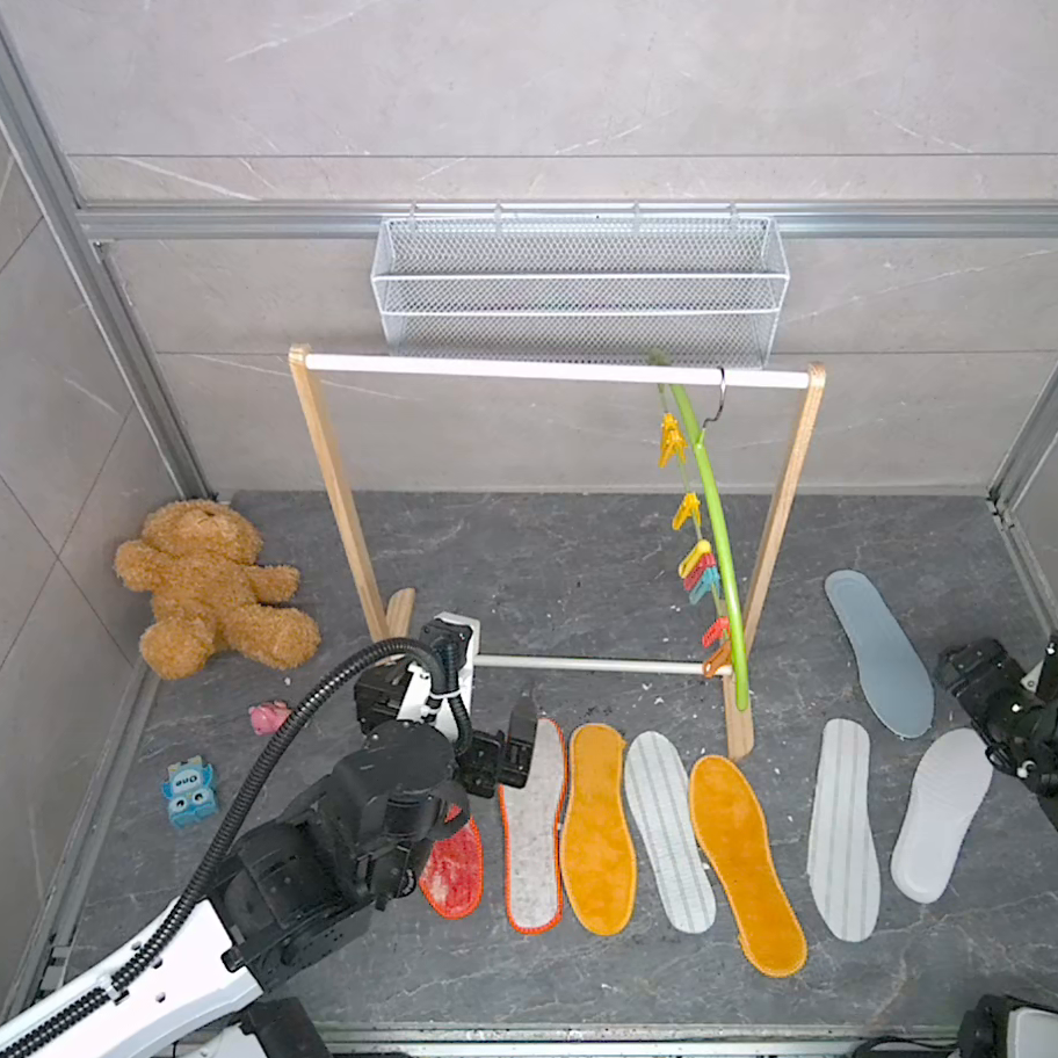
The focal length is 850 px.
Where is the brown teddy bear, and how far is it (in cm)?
(200, 567), 103.5 cm
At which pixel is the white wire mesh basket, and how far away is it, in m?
(668, 305), 0.955 m
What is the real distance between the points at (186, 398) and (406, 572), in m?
0.376
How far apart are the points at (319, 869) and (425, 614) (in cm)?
59.2
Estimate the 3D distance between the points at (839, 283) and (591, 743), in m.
0.620
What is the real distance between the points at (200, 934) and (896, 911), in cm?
68.0
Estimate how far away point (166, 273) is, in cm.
100.2
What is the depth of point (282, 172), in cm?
90.6
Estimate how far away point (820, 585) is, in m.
1.120
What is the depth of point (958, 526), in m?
1.210
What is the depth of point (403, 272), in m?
0.937
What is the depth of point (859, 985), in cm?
81.8
